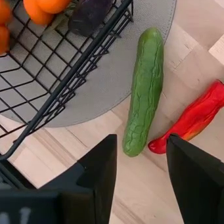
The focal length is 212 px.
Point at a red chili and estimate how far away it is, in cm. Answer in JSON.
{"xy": [198, 115], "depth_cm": 24.5}
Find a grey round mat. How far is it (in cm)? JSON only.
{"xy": [113, 73], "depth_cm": 29.5}
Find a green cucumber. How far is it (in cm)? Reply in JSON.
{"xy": [143, 88], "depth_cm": 25.1}
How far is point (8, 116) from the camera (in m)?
0.343
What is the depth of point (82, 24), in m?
0.246
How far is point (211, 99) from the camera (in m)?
0.239
